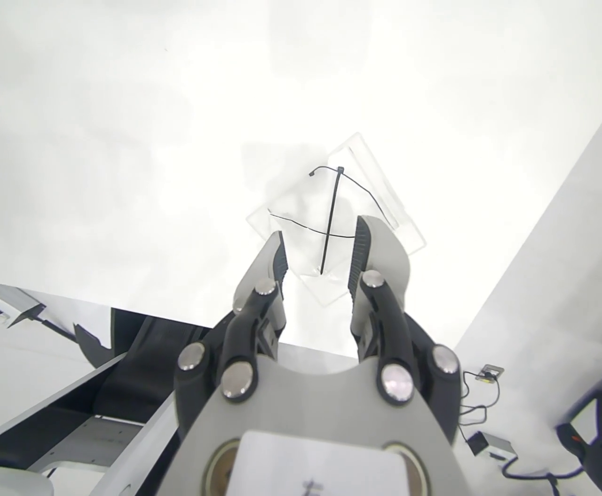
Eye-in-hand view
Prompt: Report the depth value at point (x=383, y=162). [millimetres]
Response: Looks like 173 millimetres.

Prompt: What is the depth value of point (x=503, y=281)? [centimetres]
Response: Close to 100.6 centimetres.

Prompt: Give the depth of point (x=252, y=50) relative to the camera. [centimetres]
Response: The camera is 14.7 centimetres from point (x=252, y=50).

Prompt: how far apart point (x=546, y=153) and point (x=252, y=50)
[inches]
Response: Somewhere around 9.6 inches.

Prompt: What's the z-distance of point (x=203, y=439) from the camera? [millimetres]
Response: About 48 millimetres.

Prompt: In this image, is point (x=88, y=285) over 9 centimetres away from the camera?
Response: yes

